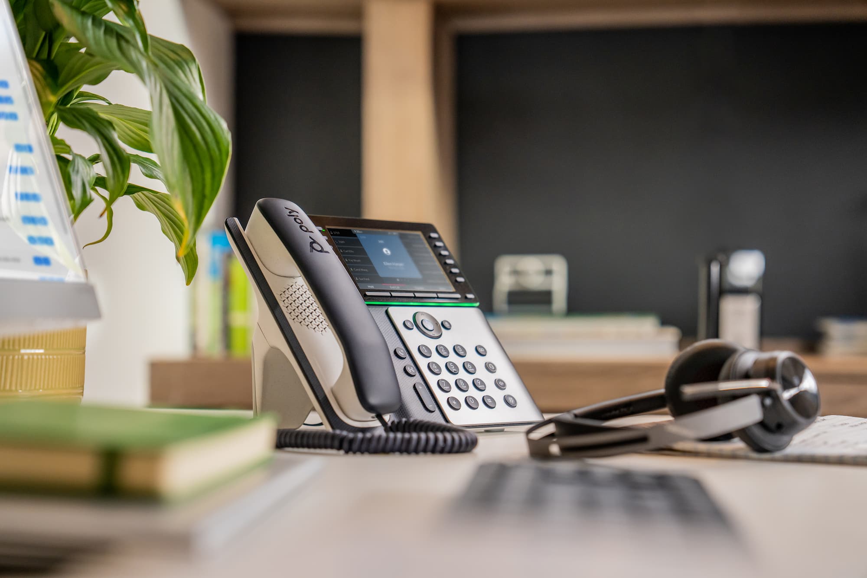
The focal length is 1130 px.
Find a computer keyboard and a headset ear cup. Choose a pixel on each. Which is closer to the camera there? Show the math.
Computer keyboard: pixel (589, 495), depth ≈ 57.7 cm
Headset ear cup: pixel (697, 372), depth ≈ 78.2 cm
Depths: 57.7 < 78.2
Closer to the camera: computer keyboard
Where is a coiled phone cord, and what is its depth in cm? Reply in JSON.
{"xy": [384, 440], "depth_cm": 73.4}
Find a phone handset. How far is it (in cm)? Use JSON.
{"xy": [316, 346], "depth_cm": 80.8}
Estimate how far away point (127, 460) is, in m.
0.478
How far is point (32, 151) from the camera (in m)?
0.716
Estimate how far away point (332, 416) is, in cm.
79.2
